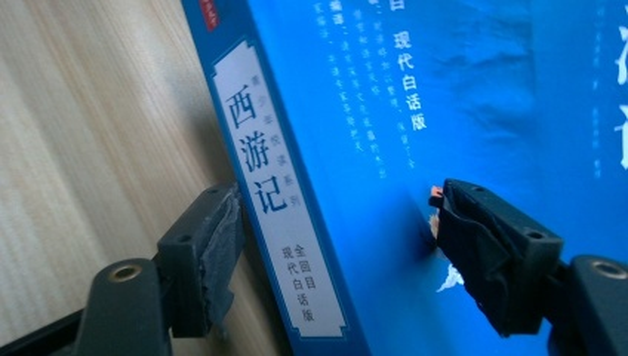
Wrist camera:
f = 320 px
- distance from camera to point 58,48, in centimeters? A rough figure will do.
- approximately 12 centimeters
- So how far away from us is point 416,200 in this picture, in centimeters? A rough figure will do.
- approximately 11 centimeters
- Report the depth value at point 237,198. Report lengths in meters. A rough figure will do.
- approximately 0.09 meters
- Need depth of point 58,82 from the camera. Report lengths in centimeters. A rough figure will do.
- approximately 12 centimeters
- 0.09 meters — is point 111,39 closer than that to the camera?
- no
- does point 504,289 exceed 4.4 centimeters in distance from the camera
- yes
